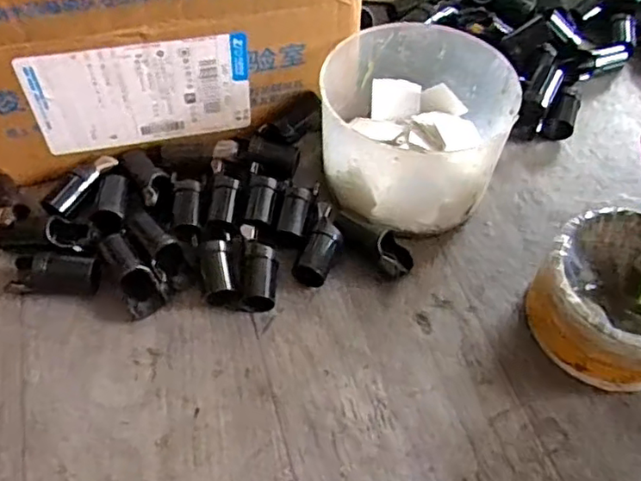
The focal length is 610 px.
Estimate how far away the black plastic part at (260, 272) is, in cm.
35.1
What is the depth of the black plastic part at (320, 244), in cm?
36.4
